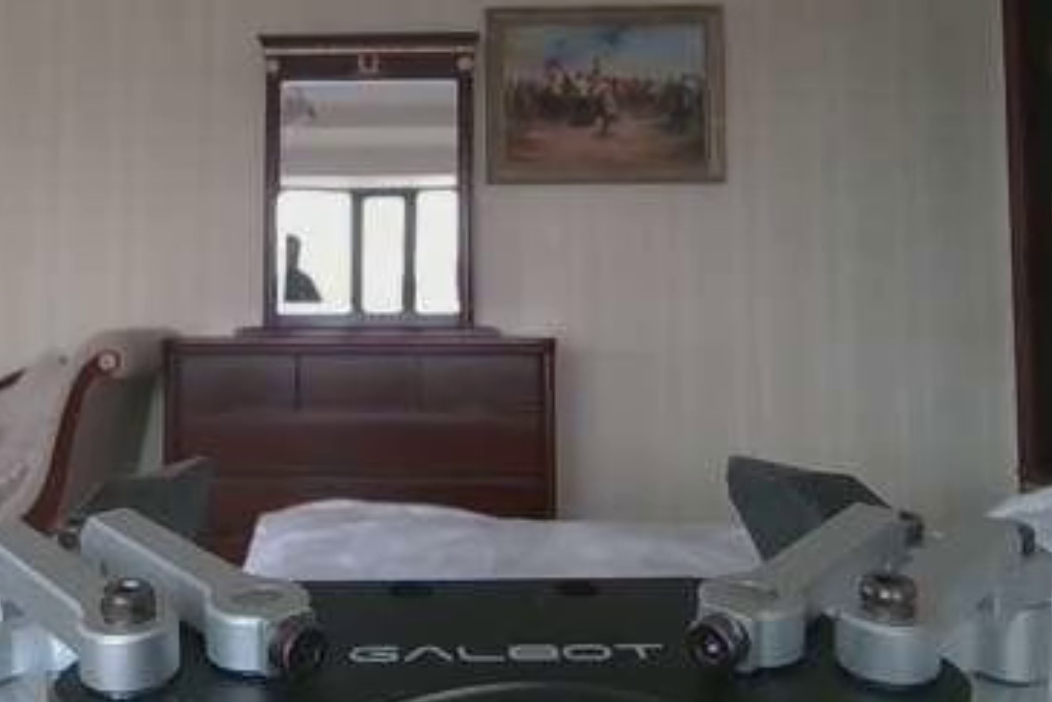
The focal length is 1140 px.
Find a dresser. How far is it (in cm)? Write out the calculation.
Pixel: (414, 420)
Opposite edges: (166, 447), (553, 442)
Span in pixels = √((553 - 166)² + (447 - 442)²) = 387 px
Real span ≈ 113.9 cm
Distance = focal length × real span / span in pixels = 1140 × 113.9 / 387 = 335.5 cm
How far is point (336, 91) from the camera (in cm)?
386.8
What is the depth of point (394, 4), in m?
3.93
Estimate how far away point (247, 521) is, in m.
3.33
